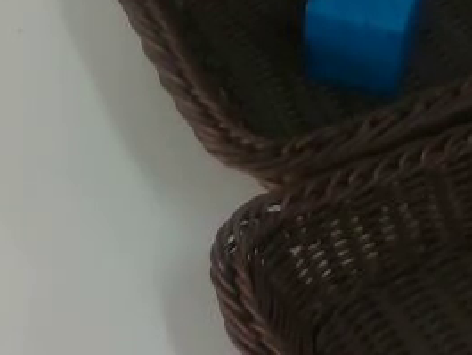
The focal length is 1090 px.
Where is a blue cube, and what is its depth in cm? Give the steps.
Pixel: (367, 16)
Edge pixels: (305, 8), (413, 30)
Apparent span = sqrt((413 - 305)**2 + (30 - 8)**2) = 110 px
Actual span ~ 5.3 cm
Distance = focal length * actual span / apparent span = 1090 * 5.3 / 110 = 52.5 cm
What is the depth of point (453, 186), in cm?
49.5
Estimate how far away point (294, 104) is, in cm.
55.8
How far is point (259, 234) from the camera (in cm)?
45.4
